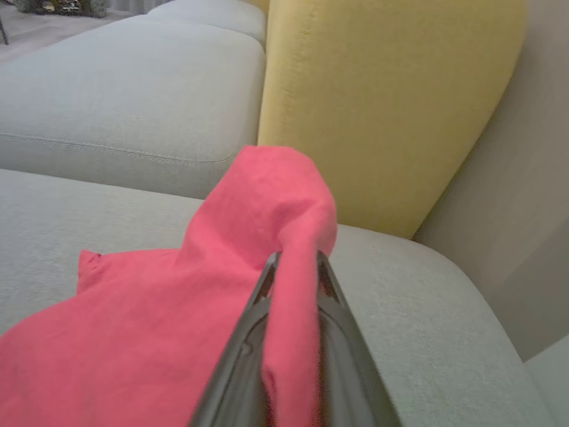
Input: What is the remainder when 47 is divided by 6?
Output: The remainder is 5.
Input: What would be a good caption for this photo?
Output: A gripper lifts a pinkish-red cloth from a pale sofa with a yellow backrest.
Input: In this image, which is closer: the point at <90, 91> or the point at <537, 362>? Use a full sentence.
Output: Of the point at <90, 91> and the point at <537, 362>, nearest the camera position is the point at <537, 362>.
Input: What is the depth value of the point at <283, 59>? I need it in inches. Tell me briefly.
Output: The point at <283, 59> is at a depth of 15.1 inches.
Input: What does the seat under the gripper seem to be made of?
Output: It seems to be padded and covered in woven upholstery fabric.
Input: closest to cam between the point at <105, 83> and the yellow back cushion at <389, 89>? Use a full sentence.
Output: Measured from the camera, the closer of the point at <105, 83> and the yellow back cushion at <389, 89> is the yellow back cushion at <389, 89>.
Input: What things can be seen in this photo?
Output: There is a pinkish-red cloth, a dark gripper, a pale grey sofa seat and a yellow cushion.
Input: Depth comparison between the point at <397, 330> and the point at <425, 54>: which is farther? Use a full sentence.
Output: As for the point at <397, 330> and the point at <425, 54>, the farther away is the point at <425, 54>.
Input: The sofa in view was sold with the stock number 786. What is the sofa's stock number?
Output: 786
